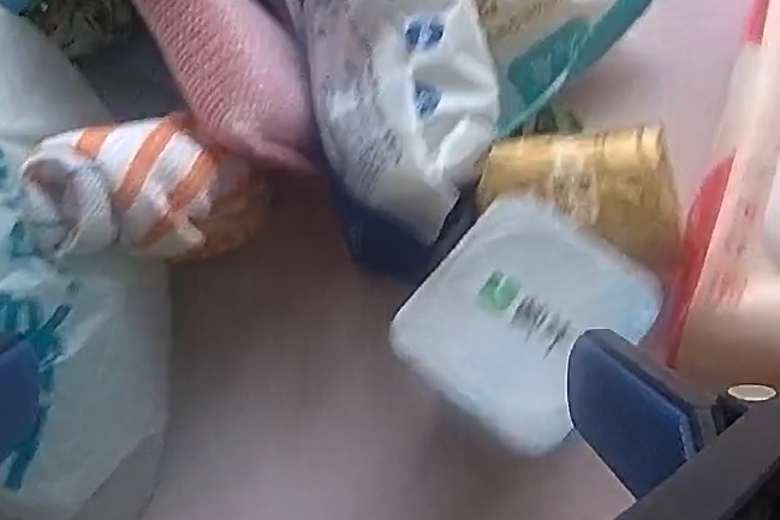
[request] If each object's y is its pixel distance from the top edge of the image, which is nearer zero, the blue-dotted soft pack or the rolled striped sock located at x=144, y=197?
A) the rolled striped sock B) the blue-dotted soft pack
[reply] B) the blue-dotted soft pack
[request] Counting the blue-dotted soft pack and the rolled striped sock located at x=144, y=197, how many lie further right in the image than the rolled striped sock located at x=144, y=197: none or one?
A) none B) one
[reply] B) one
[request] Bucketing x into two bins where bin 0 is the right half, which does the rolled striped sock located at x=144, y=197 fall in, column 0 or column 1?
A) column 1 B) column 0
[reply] A) column 1
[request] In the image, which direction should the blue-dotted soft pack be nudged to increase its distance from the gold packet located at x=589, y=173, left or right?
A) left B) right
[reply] A) left
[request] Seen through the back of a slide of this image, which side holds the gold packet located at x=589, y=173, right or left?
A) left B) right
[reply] A) left
